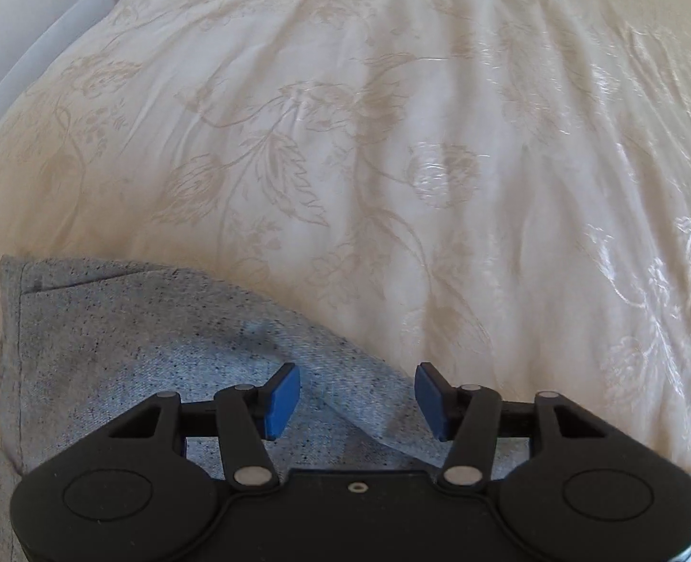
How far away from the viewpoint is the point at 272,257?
8.79 inches

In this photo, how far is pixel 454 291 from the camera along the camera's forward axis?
0.220 meters

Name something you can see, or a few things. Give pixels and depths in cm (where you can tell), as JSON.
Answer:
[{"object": "cream floral bedspread", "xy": [403, 167], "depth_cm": 24.5}, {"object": "white wall", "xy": [17, 39]}]

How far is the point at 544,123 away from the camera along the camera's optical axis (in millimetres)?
268

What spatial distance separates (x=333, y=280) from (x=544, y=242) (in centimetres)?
15.7

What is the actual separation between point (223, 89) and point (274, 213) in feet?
0.458

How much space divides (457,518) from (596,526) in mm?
26

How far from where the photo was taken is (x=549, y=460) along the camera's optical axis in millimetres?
58

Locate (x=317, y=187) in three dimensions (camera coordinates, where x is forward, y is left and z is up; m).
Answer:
(0.239, 0.020, 0.064)

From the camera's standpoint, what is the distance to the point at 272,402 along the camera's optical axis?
0.107 m

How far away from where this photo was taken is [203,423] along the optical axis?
0.300 feet

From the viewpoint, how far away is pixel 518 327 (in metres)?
0.214

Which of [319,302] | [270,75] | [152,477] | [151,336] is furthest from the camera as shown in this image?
[270,75]

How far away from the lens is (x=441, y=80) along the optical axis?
0.274 m

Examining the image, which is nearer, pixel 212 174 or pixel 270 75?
pixel 212 174

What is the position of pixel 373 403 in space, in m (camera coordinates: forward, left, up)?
(0.159, -0.013, -0.057)

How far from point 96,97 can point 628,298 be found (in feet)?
1.726

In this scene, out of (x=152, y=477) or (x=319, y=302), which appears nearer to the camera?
(x=152, y=477)
